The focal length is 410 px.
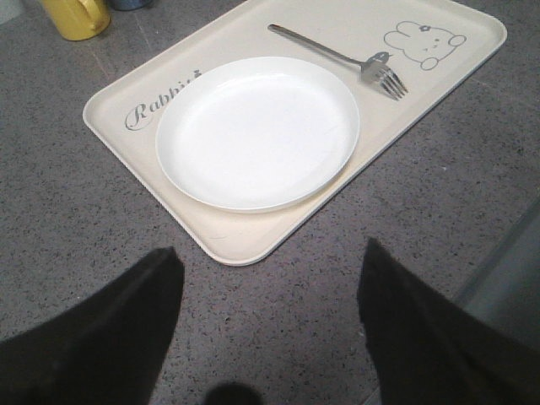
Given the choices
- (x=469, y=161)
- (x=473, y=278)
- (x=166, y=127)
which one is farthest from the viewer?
(x=166, y=127)

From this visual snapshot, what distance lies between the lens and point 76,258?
33.9 centimetres

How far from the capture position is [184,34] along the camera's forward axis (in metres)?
0.505

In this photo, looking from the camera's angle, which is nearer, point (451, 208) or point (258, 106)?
point (451, 208)

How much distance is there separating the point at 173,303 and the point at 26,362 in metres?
0.048

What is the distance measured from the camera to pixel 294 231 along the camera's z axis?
12.88 inches

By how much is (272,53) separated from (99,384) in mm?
424

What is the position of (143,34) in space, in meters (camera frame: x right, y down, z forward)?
(-0.157, -0.186, 0.517)

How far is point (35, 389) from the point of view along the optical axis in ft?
0.195

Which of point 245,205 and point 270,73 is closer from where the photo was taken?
point 245,205

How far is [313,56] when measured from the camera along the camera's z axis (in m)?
0.447

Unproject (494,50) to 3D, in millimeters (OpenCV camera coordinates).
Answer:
(216, -129, 403)

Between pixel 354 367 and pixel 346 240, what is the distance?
9.1cm

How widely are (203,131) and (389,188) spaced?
0.587 ft

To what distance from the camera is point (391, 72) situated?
400 mm

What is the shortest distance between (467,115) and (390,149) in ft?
0.260

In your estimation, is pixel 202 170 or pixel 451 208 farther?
pixel 202 170

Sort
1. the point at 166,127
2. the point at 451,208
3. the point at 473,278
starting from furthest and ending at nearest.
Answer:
the point at 166,127
the point at 451,208
the point at 473,278

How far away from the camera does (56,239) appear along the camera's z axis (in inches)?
13.88

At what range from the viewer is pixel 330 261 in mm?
309

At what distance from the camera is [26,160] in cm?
41.2

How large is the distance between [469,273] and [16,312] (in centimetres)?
33.6

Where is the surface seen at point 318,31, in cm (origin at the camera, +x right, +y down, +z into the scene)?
(5.4, -17.2, 47.1)
